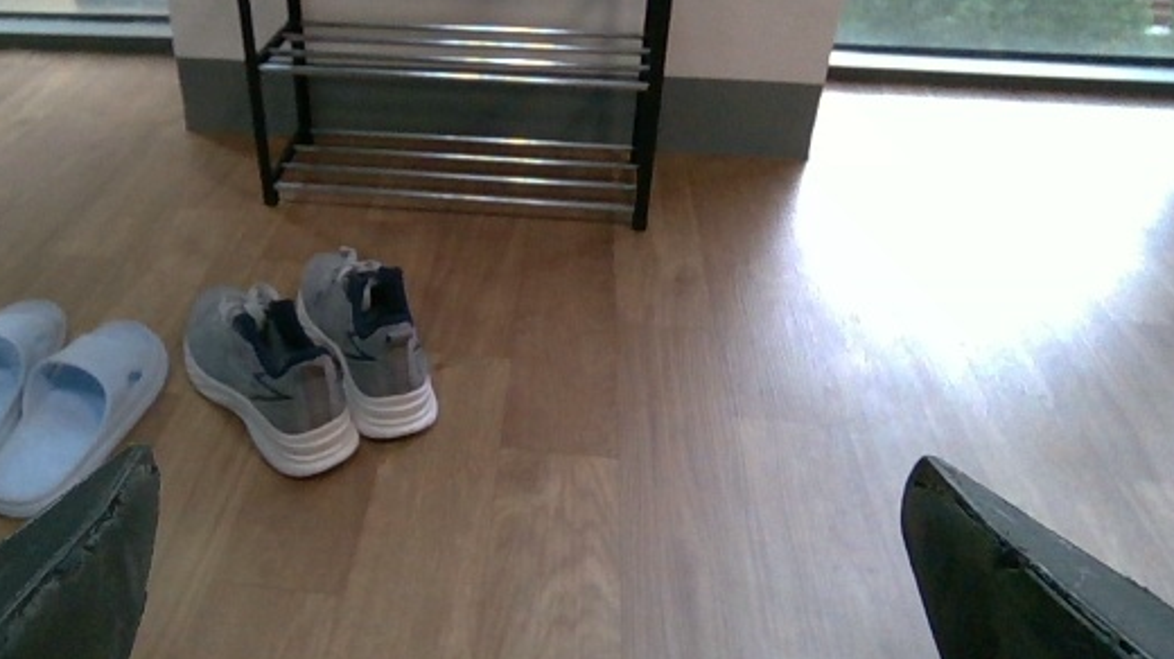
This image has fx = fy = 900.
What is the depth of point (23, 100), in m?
1.46
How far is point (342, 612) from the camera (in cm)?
66.8
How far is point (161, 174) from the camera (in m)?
1.24
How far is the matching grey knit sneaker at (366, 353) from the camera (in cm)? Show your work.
True size ≈ 17.2 cm
Endpoints: (338, 253), (390, 435)
Apparent size = √((390 - 338)² + (435 - 253)²) = 189 px
Distance from the camera = focal length · true size / apparent size = 900 · 17.2 / 189 = 81.9 cm
